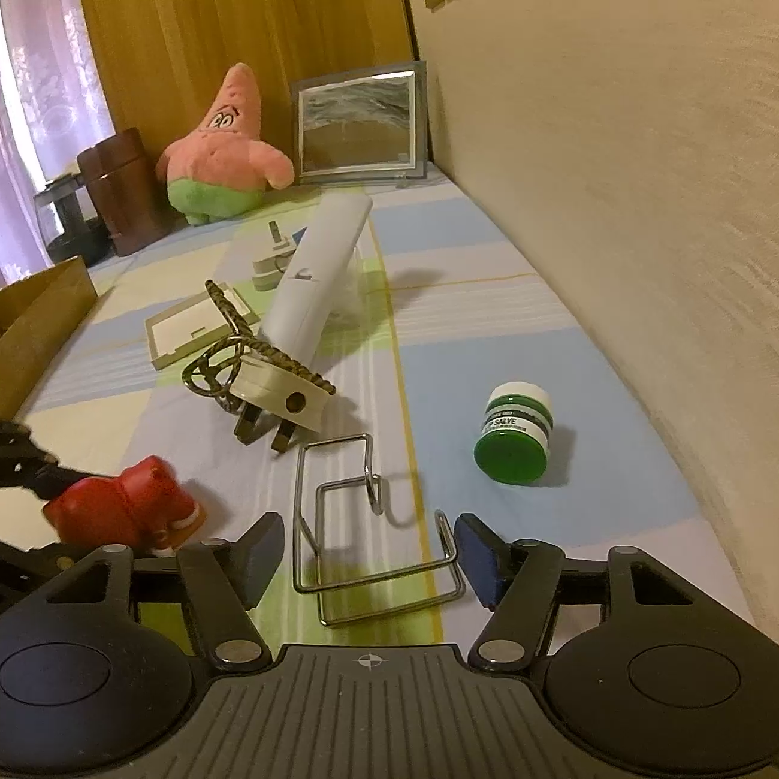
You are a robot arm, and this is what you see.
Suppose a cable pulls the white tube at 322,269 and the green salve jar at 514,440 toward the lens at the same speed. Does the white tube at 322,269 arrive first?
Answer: No
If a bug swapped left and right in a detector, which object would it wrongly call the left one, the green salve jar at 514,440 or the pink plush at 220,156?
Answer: The green salve jar
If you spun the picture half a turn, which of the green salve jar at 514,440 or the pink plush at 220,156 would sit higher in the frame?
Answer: The green salve jar
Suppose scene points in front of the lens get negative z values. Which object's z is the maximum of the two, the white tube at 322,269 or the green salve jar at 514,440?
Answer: The green salve jar
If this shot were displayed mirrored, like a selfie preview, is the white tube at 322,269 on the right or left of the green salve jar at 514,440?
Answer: Right
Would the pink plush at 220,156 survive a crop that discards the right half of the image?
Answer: Yes
